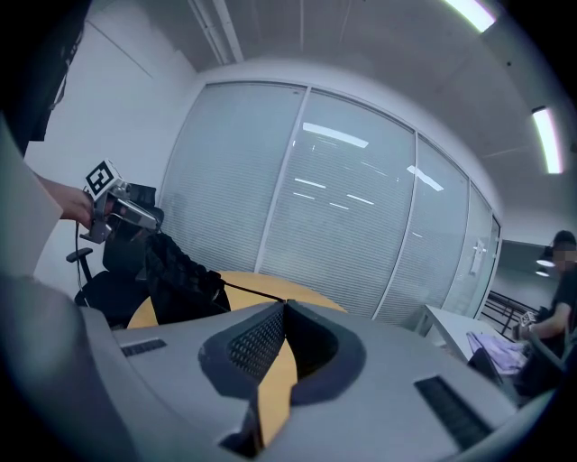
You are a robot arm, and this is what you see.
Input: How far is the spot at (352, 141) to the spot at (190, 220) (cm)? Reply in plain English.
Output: Roughly 147.9 cm.
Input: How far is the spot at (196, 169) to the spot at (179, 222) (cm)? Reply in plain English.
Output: Roughly 48.0 cm.
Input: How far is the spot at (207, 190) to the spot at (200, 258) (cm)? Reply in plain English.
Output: Roughly 56.3 cm.
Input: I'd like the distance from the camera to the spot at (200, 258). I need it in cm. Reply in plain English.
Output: It's 102.2 cm away.
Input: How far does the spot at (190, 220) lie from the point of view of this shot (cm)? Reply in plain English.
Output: I'd estimate 100.0 cm.
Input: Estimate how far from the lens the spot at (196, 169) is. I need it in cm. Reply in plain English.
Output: It's roughly 96.4 cm from the lens.
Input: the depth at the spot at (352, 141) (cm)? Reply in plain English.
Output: The depth is 90.6 cm.
